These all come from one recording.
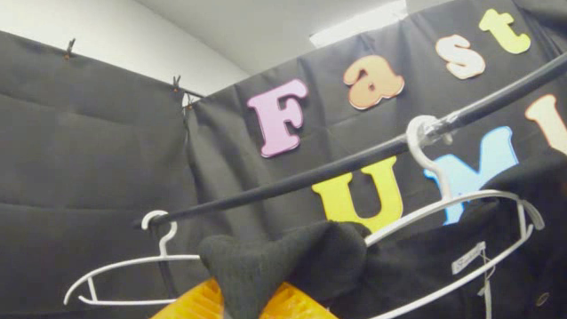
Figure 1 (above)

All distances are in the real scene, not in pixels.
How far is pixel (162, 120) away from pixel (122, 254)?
My estimate is 72 cm.
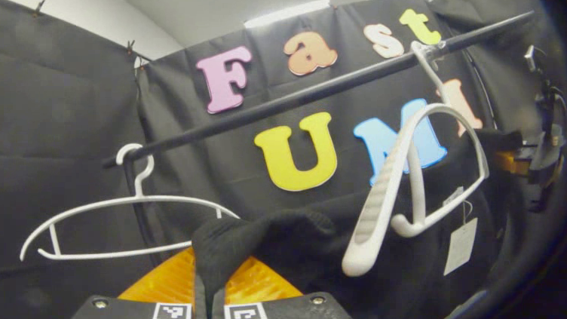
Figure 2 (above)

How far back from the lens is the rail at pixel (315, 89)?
About 26 cm from the camera.
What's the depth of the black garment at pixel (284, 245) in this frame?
It's 15 cm away.
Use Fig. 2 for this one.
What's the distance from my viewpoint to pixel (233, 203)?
93 cm, roughly.
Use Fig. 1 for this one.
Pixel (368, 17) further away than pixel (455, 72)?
Yes.
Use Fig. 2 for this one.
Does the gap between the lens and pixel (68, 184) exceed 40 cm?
Yes.
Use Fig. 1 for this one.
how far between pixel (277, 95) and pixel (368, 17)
Looks like 203 cm.
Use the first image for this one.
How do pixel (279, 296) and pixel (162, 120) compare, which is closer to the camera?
Looks like pixel (279, 296).
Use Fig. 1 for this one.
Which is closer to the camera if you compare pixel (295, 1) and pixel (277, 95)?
Pixel (277, 95) is closest.
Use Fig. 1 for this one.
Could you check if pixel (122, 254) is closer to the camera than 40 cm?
No.
